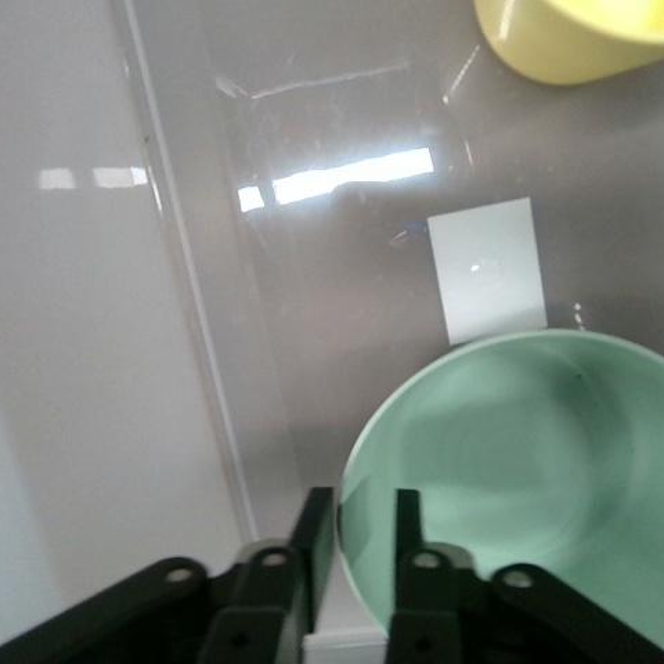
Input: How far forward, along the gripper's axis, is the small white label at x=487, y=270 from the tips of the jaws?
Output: Around 3.1cm forward.
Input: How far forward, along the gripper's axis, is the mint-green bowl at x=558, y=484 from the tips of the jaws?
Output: Around 4.1cm forward.
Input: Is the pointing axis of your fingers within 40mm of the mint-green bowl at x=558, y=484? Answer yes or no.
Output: no
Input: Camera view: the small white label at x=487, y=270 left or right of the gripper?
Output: Confirmed: right.
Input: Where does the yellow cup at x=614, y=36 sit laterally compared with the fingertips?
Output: Something like 4.9cm to the right.
